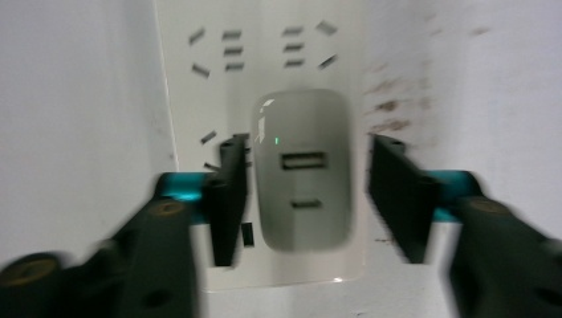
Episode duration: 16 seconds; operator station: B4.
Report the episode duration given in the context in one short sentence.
The episode duration is 16 seconds.
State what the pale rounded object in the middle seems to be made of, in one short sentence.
It seems to be made of smooth, shiny plastic.
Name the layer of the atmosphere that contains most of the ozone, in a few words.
The stratosphere.
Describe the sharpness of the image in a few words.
Blurry and low in detail.
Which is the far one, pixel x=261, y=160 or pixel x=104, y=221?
pixel x=104, y=221
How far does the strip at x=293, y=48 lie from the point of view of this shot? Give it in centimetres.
about 12.0 cm
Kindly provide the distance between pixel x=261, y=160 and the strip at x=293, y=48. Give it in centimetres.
about 4.9 cm
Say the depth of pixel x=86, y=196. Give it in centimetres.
about 16.0 cm
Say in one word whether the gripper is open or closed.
Open
